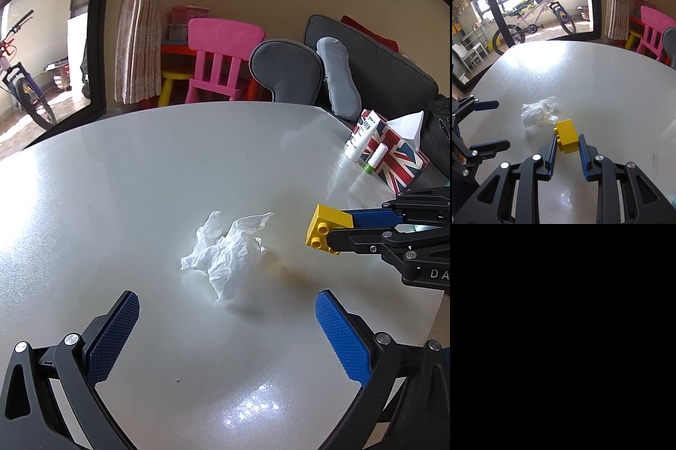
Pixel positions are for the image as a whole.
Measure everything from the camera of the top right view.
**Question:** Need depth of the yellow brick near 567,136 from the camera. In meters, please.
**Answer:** 0.113 meters

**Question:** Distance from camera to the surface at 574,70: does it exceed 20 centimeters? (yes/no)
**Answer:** Yes

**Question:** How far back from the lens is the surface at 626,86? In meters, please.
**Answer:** 0.204 meters

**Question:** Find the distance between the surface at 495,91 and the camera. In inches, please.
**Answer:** 10.9 inches

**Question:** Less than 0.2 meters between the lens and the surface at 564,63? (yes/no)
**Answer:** No

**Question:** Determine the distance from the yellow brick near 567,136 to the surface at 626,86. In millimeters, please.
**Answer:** 184 millimeters

